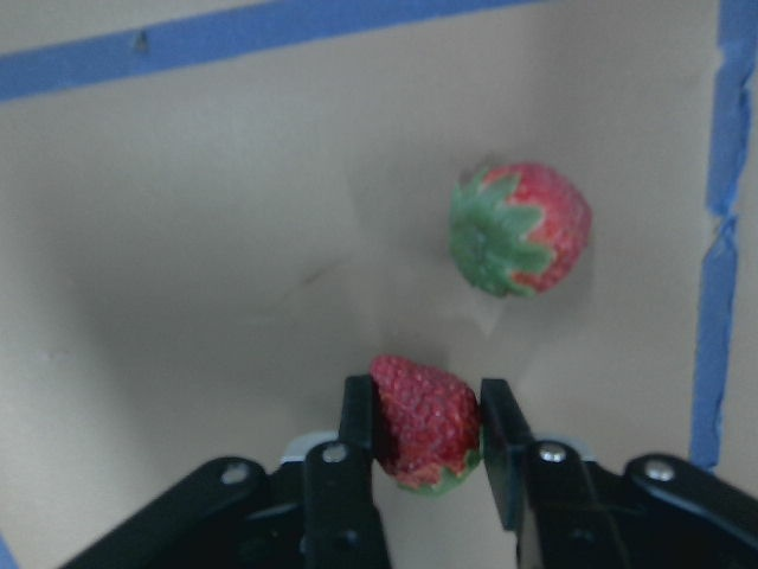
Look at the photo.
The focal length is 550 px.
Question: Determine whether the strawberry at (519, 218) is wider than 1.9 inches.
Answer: no

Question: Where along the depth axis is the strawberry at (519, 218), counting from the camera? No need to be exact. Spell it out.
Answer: five inches

